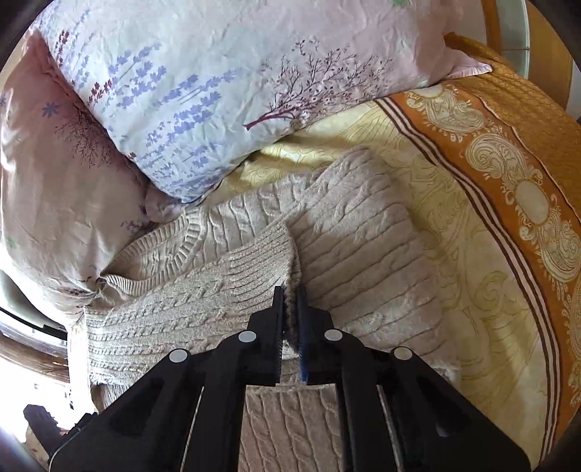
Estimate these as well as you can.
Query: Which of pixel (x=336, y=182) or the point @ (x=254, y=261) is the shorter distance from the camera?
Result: Pixel (x=336, y=182).
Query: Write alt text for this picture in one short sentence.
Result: A black robot gripper reaches down to a beige knitted garment lying on a patterned bed.
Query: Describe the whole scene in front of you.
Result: You are looking down at a bed covered with a yellow and orange sheet with a paisley border. A beige ribbed knitted garment lies partly folded in the middle, with your black gripper fingers at its fabric. Pale pillows with floral prints rest behind it.
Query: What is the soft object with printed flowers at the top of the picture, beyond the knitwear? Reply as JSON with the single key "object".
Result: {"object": "pillow"}
